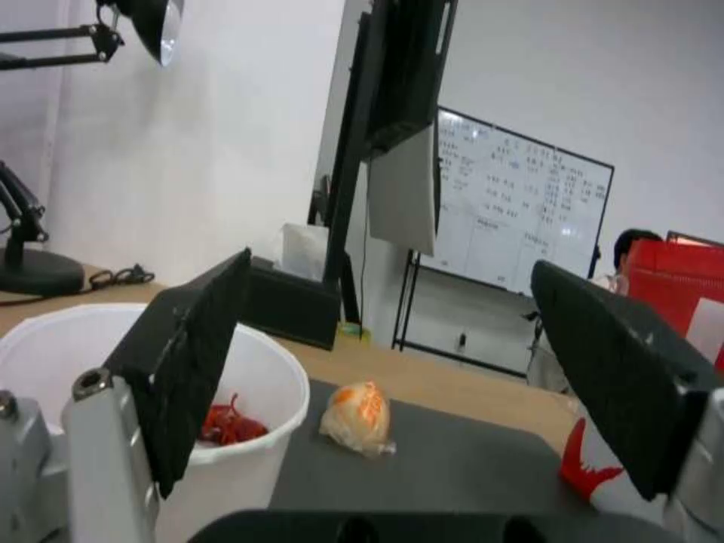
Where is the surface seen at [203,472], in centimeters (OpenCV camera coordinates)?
(-10.1, 9.6, 23.0)

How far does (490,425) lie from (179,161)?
75.4 cm

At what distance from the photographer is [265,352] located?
0.405 metres

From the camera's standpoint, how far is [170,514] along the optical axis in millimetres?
232

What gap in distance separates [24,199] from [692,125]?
435.5 centimetres

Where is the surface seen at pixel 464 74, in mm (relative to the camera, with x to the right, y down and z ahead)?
(822, -1188, 2943)

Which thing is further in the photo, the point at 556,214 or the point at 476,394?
the point at 556,214

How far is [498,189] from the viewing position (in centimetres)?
299.2

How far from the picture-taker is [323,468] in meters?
0.411

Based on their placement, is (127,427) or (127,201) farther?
(127,201)

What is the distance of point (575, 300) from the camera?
103 millimetres

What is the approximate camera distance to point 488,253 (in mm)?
3060

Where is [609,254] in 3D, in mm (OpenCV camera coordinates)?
(2182, -105, 3201)

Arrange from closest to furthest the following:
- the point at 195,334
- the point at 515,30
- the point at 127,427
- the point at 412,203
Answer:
the point at 127,427, the point at 195,334, the point at 412,203, the point at 515,30

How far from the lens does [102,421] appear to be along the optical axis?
6.5 centimetres

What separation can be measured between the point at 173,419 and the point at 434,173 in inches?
74.44

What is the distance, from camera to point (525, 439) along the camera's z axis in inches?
24.77

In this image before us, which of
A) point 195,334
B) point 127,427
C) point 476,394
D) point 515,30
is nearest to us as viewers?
point 127,427

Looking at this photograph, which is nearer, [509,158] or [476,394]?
[476,394]

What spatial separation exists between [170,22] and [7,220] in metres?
0.463

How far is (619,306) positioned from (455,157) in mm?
2981

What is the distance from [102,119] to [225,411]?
0.657m

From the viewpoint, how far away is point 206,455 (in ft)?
0.726
